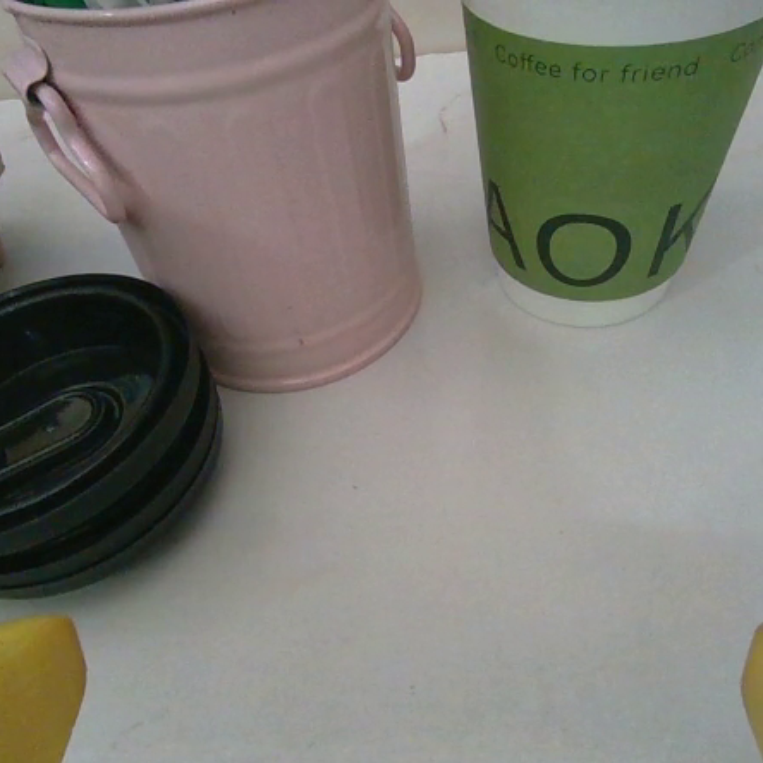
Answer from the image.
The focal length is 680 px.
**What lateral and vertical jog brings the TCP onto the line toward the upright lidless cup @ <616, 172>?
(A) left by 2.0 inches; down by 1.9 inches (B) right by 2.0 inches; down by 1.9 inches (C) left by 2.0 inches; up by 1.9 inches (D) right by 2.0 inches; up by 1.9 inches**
D

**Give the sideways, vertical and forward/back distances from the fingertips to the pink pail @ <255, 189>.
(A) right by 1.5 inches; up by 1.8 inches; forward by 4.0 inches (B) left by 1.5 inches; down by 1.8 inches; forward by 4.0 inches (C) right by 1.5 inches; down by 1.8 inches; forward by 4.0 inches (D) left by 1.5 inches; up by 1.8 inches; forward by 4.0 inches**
D

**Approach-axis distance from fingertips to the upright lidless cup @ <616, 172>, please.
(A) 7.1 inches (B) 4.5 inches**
B

